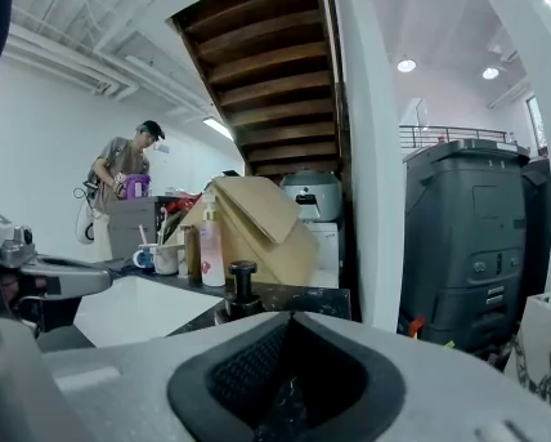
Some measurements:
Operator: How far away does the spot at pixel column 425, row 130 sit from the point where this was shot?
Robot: 392.7 cm
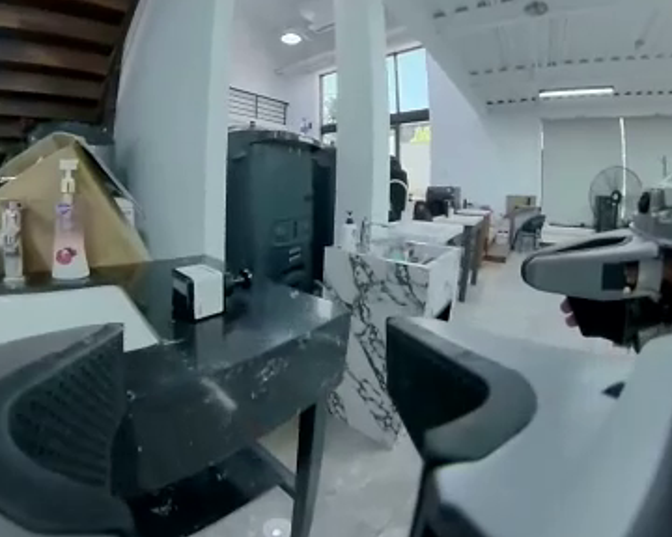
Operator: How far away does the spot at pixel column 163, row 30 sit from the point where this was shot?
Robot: 98.0 cm
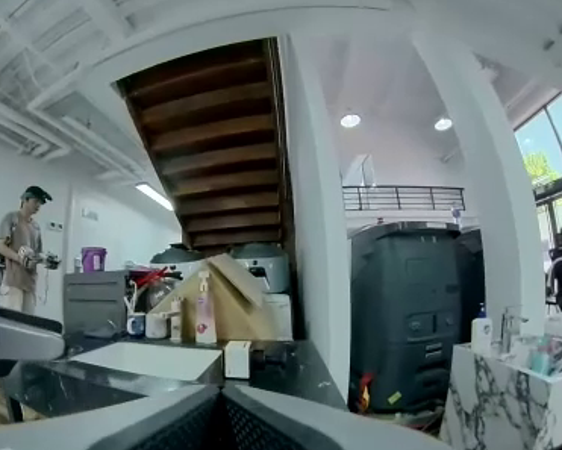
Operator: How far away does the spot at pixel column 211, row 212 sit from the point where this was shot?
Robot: 254.9 cm
